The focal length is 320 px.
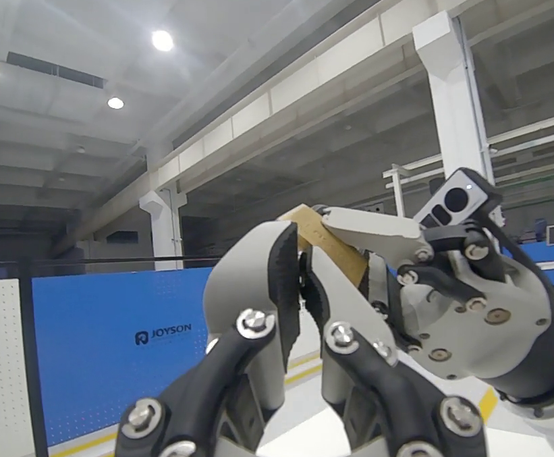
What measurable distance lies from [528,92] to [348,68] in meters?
2.81

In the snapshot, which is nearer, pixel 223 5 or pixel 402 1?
pixel 402 1

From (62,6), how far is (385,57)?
2996 millimetres

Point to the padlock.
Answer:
(326, 244)

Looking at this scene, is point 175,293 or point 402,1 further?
point 402,1

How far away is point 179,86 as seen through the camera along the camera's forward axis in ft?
15.13

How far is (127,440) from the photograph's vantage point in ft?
0.24

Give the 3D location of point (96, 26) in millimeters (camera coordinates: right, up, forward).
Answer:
(-1807, 2017, 3444)

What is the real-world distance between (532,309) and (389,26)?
324.4 cm

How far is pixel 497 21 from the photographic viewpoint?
236.4 cm

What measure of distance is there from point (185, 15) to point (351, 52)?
1.84 meters

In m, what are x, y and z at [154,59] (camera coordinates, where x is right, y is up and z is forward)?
(-1.453, 2.001, 4.085)

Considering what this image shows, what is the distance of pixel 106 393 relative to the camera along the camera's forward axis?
1.74 meters

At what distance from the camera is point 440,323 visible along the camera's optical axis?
18.0cm

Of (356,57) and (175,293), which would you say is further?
(356,57)

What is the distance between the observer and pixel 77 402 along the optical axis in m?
1.67

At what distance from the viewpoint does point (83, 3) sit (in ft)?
10.35

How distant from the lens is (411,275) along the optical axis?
170mm
